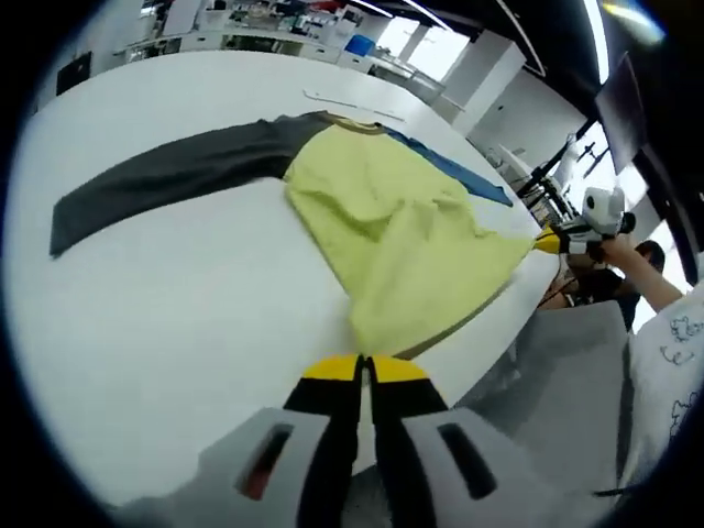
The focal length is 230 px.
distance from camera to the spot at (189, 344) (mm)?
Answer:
113
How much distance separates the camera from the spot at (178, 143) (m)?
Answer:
0.191
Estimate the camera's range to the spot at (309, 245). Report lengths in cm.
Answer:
20.0
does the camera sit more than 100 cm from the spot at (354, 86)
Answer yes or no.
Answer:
no
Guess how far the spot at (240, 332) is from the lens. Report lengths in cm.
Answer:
13.5
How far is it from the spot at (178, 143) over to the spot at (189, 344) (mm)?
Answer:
242
